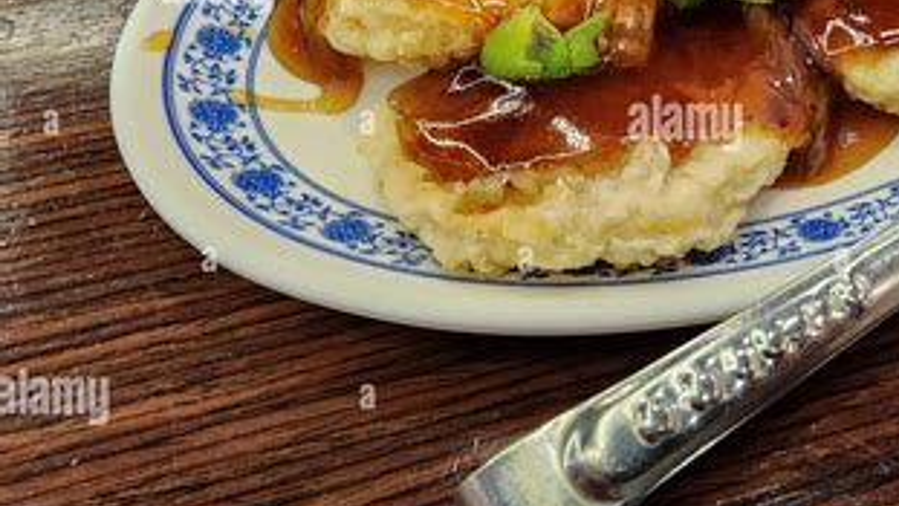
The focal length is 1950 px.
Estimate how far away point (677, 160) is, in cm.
41.6
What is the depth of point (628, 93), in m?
0.424
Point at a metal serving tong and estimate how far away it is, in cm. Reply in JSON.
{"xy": [816, 319], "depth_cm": 39.0}
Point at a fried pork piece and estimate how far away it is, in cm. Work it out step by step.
Pixel: (599, 151)
Edges: (385, 198), (813, 99)
Apparent span = sqrt((813 - 385)^2 + (198 - 99)^2) = 439 px
Physical span: about 9.4 cm
Distance = focal length * physical span / apparent span = 1950 * 9.4 / 439 = 41.8 cm
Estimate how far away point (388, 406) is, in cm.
40.8
